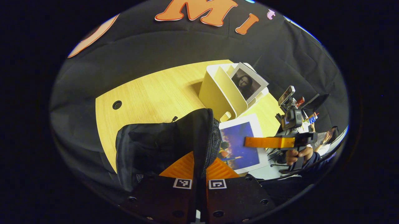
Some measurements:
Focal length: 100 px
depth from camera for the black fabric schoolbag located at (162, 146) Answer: 31.3 centimeters from the camera.
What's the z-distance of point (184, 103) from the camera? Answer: 48.8 centimeters from the camera.
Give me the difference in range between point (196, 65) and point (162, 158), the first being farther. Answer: That's about 37.8 centimeters.
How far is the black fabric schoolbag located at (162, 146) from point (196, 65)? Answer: Estimated: 66.3 centimeters.
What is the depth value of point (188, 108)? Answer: It's about 47.7 centimeters away.
